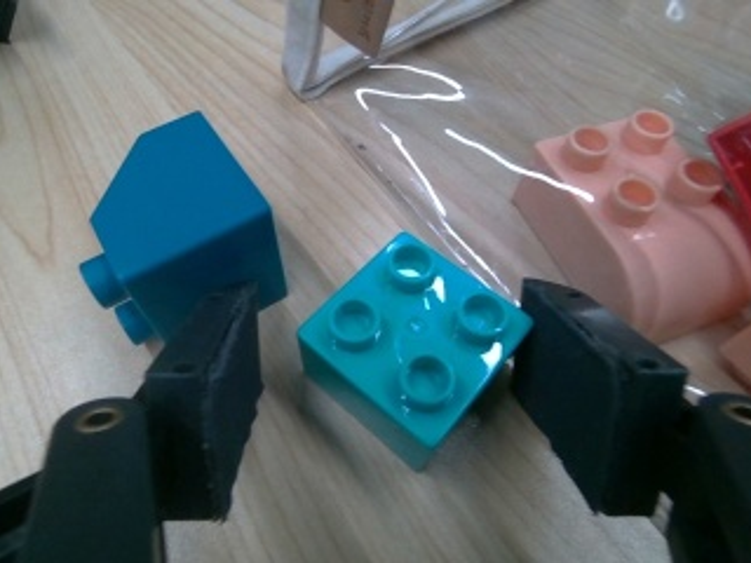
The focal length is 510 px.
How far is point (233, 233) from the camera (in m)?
0.09
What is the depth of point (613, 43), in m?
0.16
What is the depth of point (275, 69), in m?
0.16
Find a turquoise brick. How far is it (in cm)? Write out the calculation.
Pixel: (414, 346)
Edges: (340, 287), (478, 397)
Span in the image = √((478 − 340)² + (397 − 287)²) = 176 px
Real span ≈ 3.1 cm
Depth = focal length × real span ÷ span in the image = 510 × 3.1 ÷ 176 = 9.0 cm
